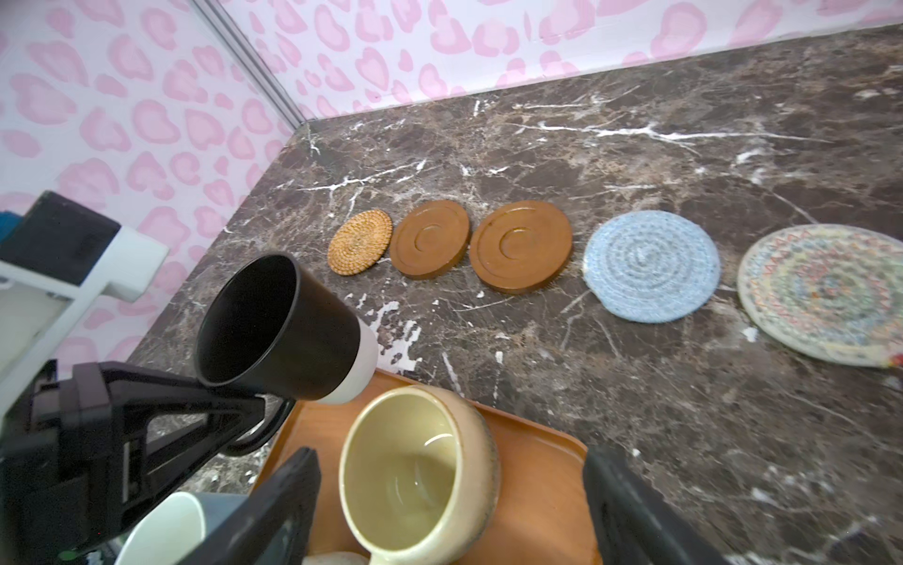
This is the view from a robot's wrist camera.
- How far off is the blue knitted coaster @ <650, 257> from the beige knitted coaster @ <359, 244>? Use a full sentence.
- The actual distance between the beige knitted coaster @ <359, 244> and the blue knitted coaster @ <650, 257> is close to 0.351 m.
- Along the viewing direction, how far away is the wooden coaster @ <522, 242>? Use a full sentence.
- The camera sees the wooden coaster @ <522, 242> at a depth of 0.344 m.
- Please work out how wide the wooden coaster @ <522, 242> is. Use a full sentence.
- To grasp the wooden coaster @ <522, 242>, the gripper must open about 0.108 m.
